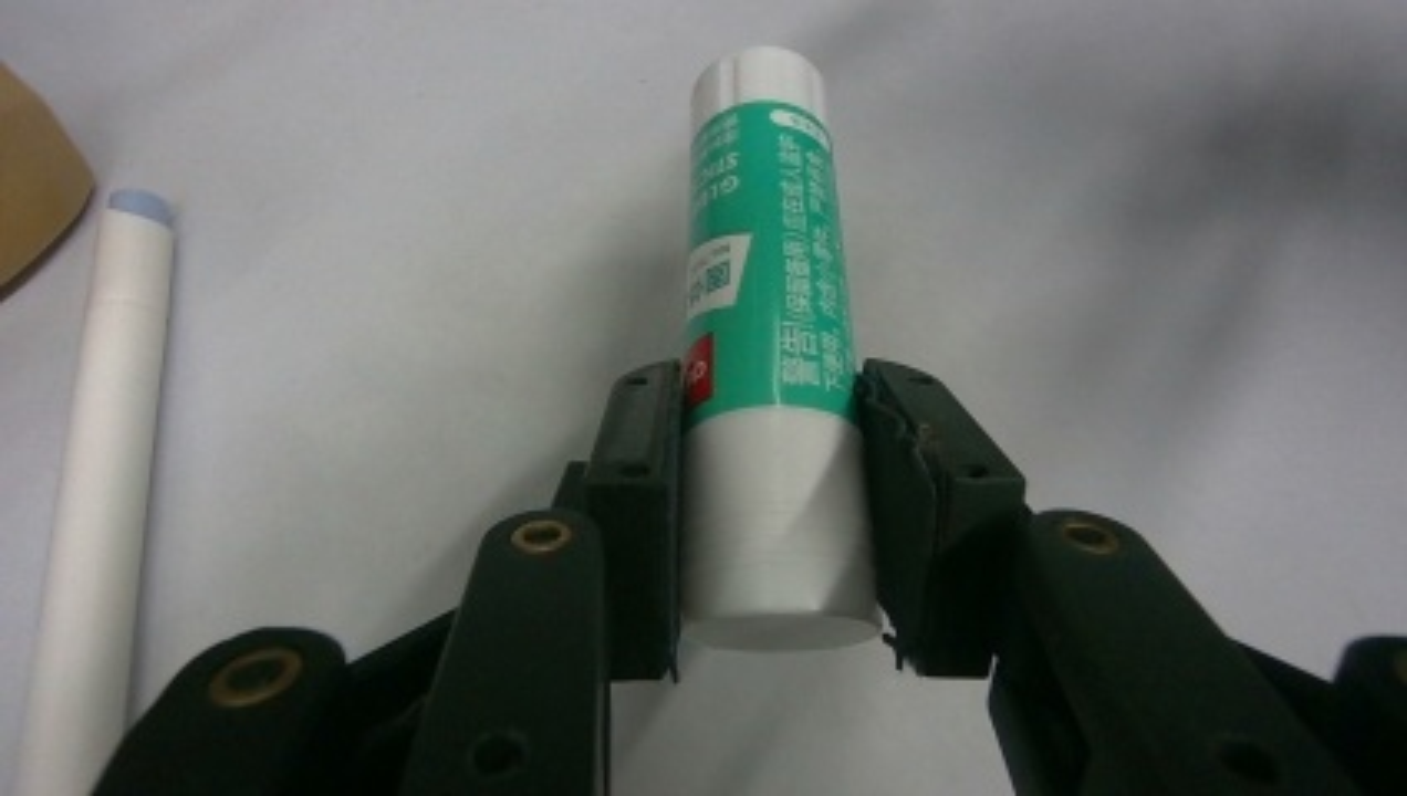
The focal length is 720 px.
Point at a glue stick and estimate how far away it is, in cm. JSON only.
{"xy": [774, 572], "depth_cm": 7.3}
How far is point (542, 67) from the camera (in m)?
0.188
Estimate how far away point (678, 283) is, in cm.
16.5
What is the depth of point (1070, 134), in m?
0.197
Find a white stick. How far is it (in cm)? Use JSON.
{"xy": [74, 721], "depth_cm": 11.1}
